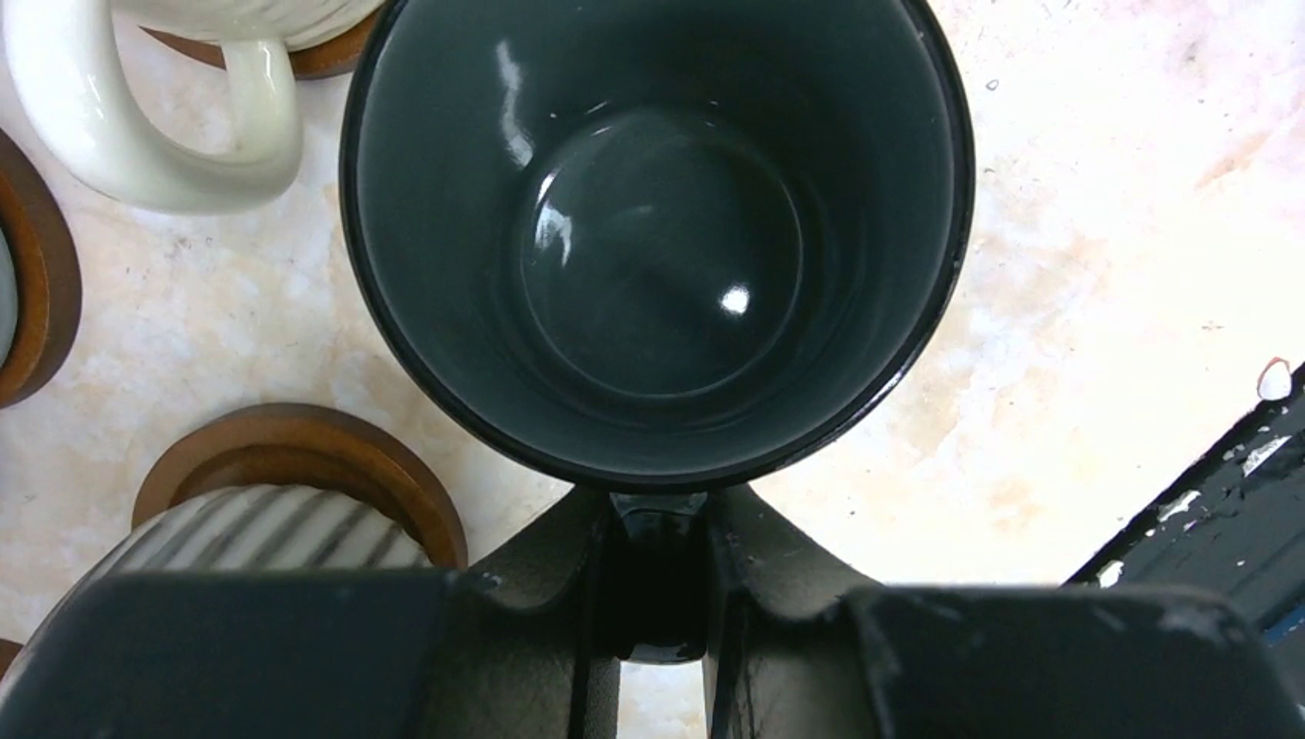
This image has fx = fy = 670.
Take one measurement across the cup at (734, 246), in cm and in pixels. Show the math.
Real size ≈ 8.9 cm
Opposite edges: (348, 246), (964, 246)
Size in pixels = 964 − 348 = 616 px
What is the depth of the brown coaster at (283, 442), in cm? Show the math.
Real size ≈ 8.9 cm
Opposite edges: (161, 458), (446, 494)
Size in pixels = √((446 − 161)² + (494 − 458)²) = 287 px
Distance from the camera = focal length × real size ÷ size in pixels = 670 × 8.9 ÷ 287 = 20.8 cm
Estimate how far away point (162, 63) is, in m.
0.184
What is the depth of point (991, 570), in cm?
22.9
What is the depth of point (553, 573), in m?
0.077
